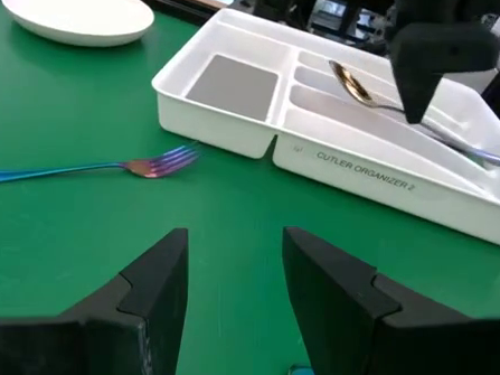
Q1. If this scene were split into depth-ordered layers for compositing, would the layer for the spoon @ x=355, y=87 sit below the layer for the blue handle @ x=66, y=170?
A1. yes

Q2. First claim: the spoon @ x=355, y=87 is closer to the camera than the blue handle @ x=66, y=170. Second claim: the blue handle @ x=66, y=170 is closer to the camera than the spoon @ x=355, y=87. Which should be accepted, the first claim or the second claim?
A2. the second claim

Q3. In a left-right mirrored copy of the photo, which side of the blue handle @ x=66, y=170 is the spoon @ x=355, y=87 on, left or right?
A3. left

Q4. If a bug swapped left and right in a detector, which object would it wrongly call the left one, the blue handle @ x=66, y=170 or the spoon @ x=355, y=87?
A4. the spoon

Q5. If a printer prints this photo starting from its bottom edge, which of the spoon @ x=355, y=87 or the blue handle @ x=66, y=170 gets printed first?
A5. the blue handle

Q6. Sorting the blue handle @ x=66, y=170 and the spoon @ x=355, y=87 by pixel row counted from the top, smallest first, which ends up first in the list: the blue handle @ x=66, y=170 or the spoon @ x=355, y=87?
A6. the spoon

